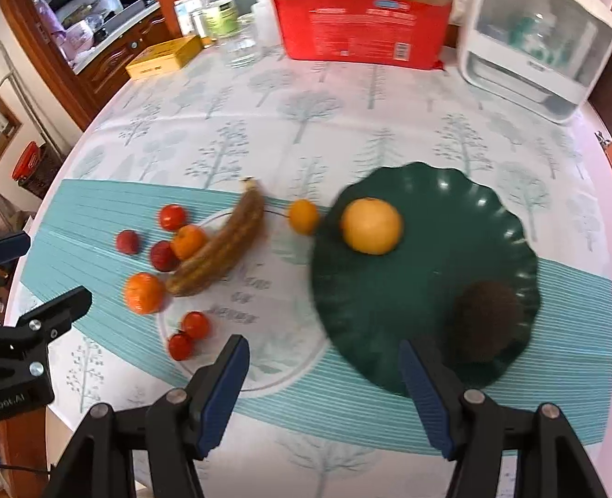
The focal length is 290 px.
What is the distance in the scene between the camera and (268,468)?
0.680 ft

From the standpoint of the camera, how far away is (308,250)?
29.3cm

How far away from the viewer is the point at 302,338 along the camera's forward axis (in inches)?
10.11

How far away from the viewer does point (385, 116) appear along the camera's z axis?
14.35 inches

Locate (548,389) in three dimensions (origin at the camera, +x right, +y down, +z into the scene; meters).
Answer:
(0.263, 0.150, 0.193)

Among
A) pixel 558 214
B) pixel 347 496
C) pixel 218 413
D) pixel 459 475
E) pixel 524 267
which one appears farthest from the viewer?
pixel 558 214

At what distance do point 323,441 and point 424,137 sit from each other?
1.253ft

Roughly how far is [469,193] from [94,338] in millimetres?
489

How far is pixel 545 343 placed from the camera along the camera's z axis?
21.5 cm

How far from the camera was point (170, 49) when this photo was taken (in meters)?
0.49

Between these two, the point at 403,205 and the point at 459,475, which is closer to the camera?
the point at 459,475

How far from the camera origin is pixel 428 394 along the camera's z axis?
7.8cm

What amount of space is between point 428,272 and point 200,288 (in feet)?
0.75

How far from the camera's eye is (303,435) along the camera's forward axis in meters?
0.22

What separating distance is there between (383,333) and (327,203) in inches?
6.05

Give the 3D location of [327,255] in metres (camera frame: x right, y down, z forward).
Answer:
(0.020, 0.006, 0.265)

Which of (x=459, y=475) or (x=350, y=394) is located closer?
(x=459, y=475)

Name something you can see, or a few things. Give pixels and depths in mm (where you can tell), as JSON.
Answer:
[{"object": "yellow box", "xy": [163, 57], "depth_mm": 481}, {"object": "dark green wavy plate", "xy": [453, 243], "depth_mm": 267}, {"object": "red carton", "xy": [360, 29], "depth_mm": 360}, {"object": "white appliance", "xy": [537, 53]}, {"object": "dark avocado", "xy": [490, 317], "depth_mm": 188}, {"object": "brown banana", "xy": [221, 248], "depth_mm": 269}]
